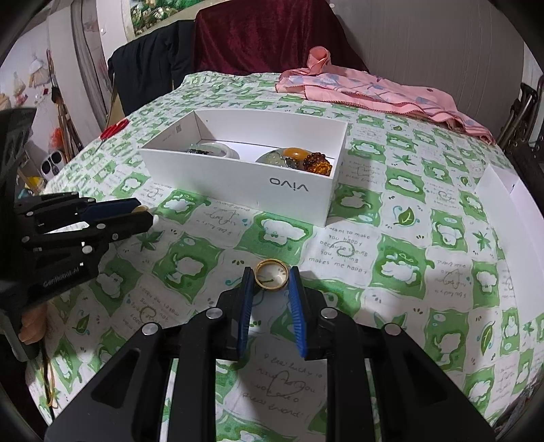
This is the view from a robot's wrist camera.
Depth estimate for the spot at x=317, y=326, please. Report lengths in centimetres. 7.2 centimetres.
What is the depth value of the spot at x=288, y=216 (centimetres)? 15.7 centimetres.
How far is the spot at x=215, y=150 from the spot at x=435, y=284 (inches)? 9.6 inches.
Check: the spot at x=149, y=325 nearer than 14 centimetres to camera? Yep.
